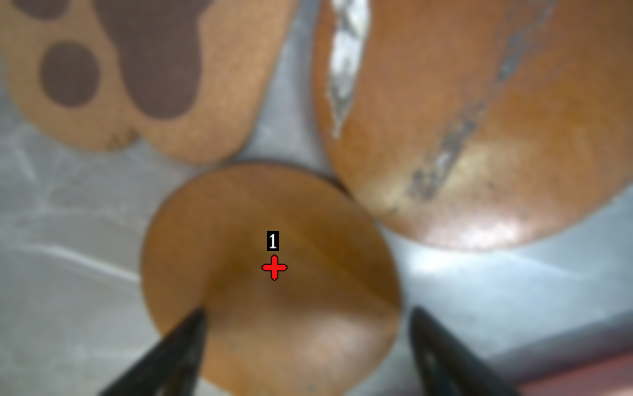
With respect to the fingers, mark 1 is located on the left.
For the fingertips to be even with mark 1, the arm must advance 7 mm.
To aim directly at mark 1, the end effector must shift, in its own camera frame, up.
